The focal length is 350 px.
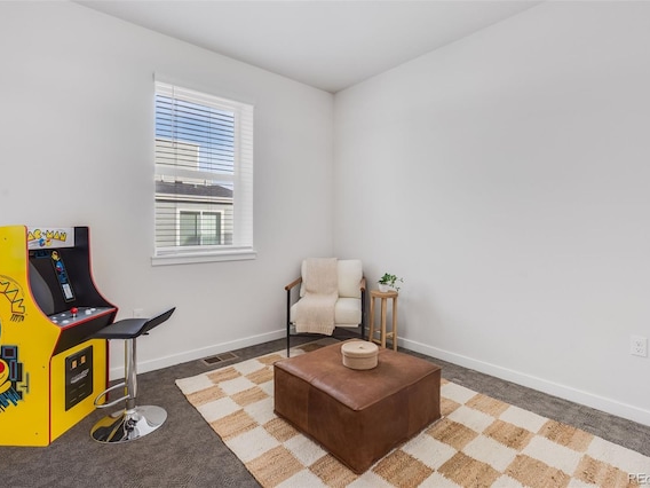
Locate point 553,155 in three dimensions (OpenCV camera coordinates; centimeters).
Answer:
(159, -62, 239)

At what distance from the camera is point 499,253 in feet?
8.86

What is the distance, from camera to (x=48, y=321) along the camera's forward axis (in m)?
1.90

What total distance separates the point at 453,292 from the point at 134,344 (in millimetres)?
2415

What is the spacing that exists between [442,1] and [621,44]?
45.4 inches

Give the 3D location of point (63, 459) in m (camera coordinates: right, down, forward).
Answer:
(-1.32, 1.09, 1.81)

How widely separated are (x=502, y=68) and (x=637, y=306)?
189 centimetres

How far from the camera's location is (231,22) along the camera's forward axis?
2.72m

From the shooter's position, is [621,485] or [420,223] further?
[420,223]

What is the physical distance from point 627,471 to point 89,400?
3.03 metres

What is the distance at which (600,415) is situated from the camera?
217 centimetres

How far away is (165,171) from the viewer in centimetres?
299

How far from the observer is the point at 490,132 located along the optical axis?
2.73 meters

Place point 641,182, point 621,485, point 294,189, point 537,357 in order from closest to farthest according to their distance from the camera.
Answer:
1. point 621,485
2. point 641,182
3. point 537,357
4. point 294,189

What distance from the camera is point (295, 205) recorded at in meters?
3.83

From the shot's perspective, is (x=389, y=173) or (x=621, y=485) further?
(x=389, y=173)

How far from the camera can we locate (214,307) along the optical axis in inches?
129

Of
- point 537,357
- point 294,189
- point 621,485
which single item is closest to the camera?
point 621,485

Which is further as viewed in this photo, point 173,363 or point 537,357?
point 173,363

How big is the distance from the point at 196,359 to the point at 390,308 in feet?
6.17

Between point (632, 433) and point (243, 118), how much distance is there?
3.77 m

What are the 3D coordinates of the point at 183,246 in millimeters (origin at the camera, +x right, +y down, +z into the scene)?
(-1247, 26, 3137)

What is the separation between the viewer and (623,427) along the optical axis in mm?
2029
